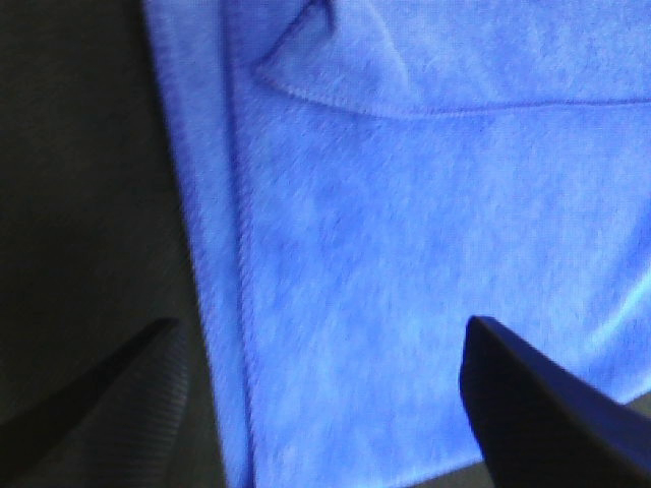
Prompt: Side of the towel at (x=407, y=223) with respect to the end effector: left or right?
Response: right

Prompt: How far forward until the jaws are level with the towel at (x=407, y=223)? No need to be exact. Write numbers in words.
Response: nine centimetres

